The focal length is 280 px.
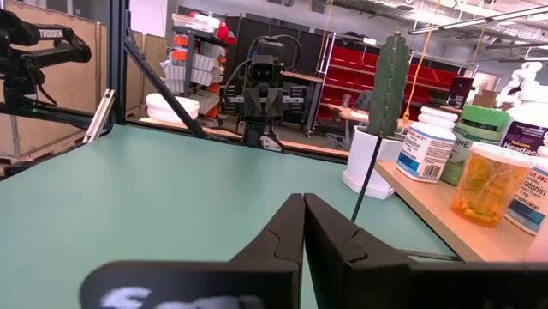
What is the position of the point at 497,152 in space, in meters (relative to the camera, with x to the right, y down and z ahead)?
(0.189, -0.003, 0.234)

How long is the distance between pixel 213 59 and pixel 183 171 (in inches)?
94.64

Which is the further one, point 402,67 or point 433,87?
point 433,87

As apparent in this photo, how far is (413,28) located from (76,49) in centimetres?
493.1

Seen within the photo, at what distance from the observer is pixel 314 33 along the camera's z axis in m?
4.170

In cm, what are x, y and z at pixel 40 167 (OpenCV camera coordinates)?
(-39.8, 2.0, 46.5)

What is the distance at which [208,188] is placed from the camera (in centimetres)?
51.5

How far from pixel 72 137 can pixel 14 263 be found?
8.575 ft

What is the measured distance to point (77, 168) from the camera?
0.486 meters

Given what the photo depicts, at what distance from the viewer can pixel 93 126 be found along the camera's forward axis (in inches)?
24.94

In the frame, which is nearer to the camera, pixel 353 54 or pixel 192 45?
pixel 192 45

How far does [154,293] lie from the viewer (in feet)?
0.116

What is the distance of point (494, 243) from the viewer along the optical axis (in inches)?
8.58

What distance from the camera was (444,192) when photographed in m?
0.307

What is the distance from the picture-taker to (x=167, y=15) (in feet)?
11.168

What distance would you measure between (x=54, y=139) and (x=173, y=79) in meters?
1.088

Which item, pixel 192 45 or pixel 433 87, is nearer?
pixel 192 45

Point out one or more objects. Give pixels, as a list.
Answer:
- clear orange bottle [484,185]
